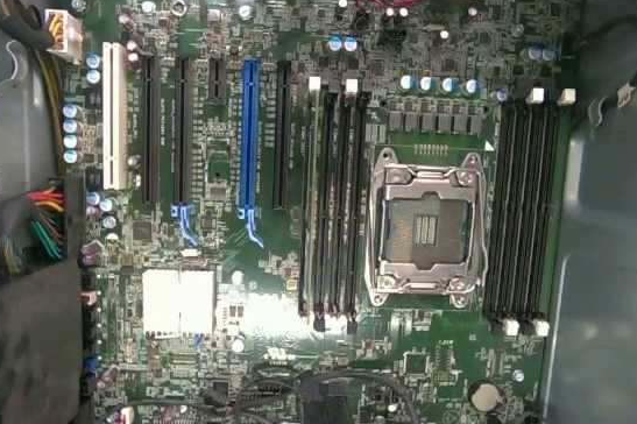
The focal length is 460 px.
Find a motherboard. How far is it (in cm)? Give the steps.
Pixel: (321, 171)
Edges: (88, 202), (561, 198)
Size in pixels = sqrt((561 - 88)^2 + (202 - 198)^2) = 473 px
Physical size: about 30.6 cm
Depth = focal length * physical size / size in pixels = 460 * 30.6 / 473 = 29.8 cm
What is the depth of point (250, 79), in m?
0.283
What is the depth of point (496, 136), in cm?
29.7
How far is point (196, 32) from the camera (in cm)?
28.2
